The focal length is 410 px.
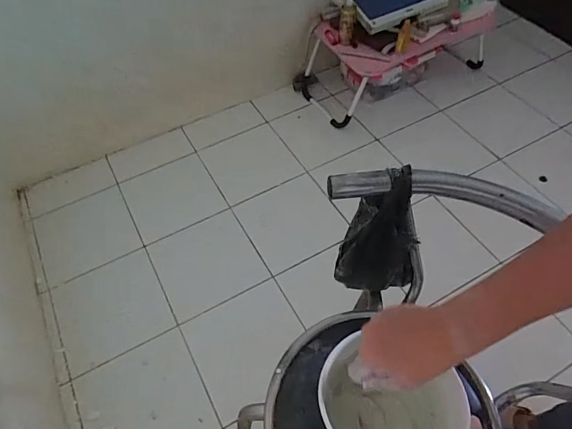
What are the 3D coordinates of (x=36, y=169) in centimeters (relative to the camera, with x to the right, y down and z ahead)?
(-93.0, -16.7, 152.8)

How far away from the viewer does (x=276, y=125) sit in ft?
5.541

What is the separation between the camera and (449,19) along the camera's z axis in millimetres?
1565

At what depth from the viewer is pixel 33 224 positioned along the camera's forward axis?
148.5cm

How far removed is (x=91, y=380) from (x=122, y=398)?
0.103 metres

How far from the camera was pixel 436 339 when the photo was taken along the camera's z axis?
0.392 m

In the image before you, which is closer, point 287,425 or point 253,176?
point 287,425

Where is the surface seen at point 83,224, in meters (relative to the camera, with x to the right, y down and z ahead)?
(-0.780, 0.038, 1.576)

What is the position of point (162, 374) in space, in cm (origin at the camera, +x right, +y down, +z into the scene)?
(-33.5, 43.1, 109.5)

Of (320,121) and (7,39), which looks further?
(320,121)

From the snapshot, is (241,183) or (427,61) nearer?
(241,183)

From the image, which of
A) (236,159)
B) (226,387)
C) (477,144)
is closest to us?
(226,387)

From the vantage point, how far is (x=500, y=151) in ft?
5.516

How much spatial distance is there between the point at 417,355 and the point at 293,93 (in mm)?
1616

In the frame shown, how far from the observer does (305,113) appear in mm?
1724

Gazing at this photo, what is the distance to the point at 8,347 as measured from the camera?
0.936 meters

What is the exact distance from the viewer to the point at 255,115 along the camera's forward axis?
67.50 inches

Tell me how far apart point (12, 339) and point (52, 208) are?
2.075 ft

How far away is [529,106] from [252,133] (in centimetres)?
122.3

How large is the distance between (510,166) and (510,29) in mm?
877

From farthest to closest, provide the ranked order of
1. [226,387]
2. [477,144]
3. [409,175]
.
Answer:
[477,144] > [226,387] > [409,175]

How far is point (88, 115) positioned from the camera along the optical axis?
4.981 feet

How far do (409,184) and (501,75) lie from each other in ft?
5.618
